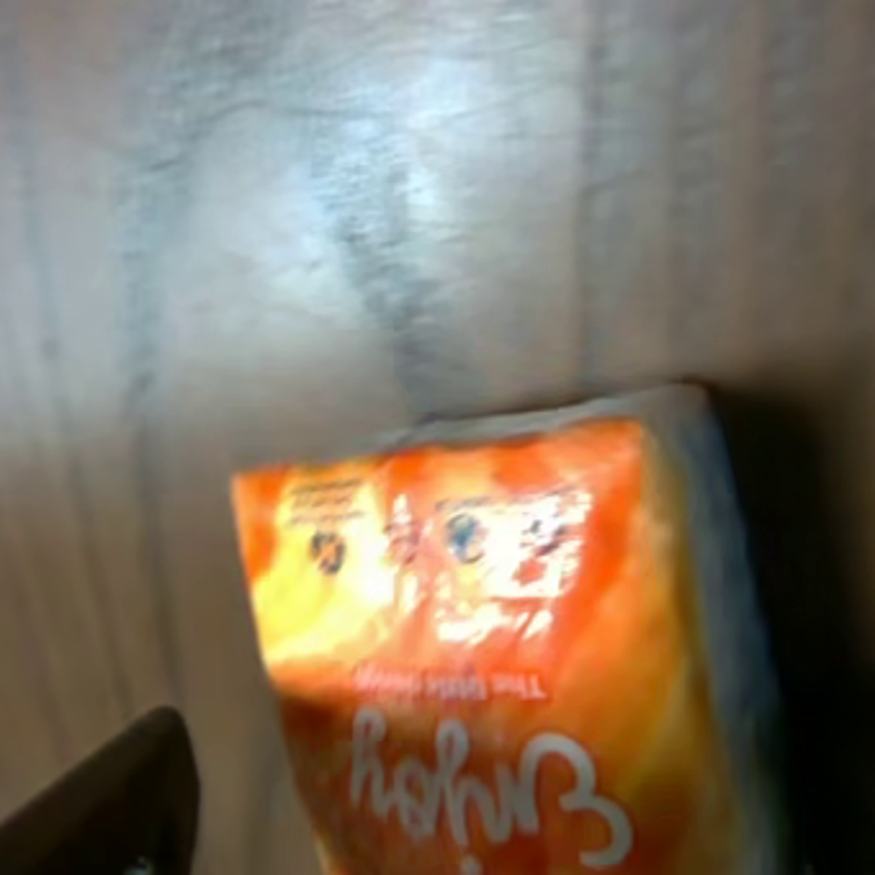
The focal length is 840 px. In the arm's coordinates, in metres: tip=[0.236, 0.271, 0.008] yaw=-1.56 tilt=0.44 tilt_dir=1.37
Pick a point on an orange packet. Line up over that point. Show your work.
Orange packet: pixel (503, 696)
Spot straight below the gripper: (466, 766)
Offset right in the image ≈ 0.009 m
Offset up in the image ≈ 0.021 m
Image right, in the arm's axes = (cos(yaw), sin(yaw)) = (cos(-1.56), sin(-1.56)) = (0.011, -1.000)
Image up, in the arm's axes = (-sin(yaw), cos(yaw)) = (1.000, 0.011)
Move = offset right × image right + offset up × image up = 0.009 × (0.011, -1.000) + 0.021 × (1.000, 0.011) = (0.021, -0.009) m
New position = tip + move = (0.236, 0.271) + (0.021, -0.009) = (0.257, 0.262) m
Length of the move = √(0.021² + (-0.009)²) = 0.023 m
Already lined up (within 0.02 m)? 0.023 ≥ 0.02, so no
